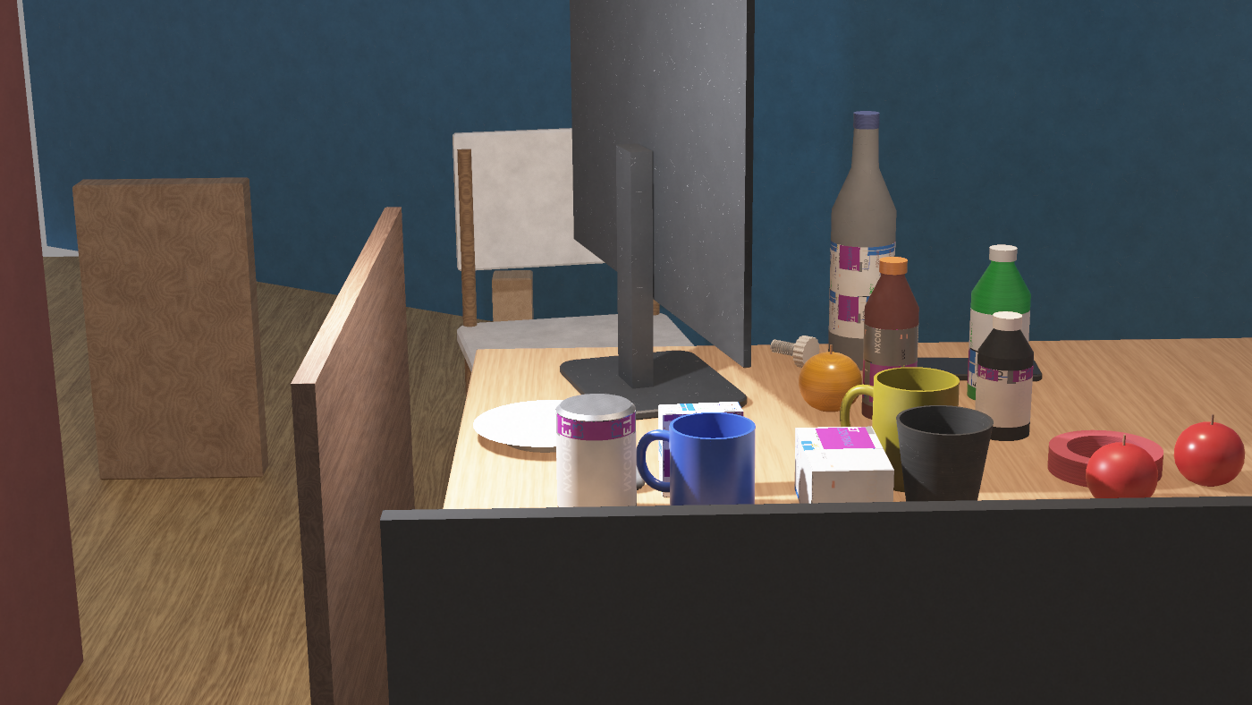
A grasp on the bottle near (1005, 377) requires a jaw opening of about 0.06m.
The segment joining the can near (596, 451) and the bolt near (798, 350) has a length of 0.56m.
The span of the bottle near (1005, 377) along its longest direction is 0.14m.
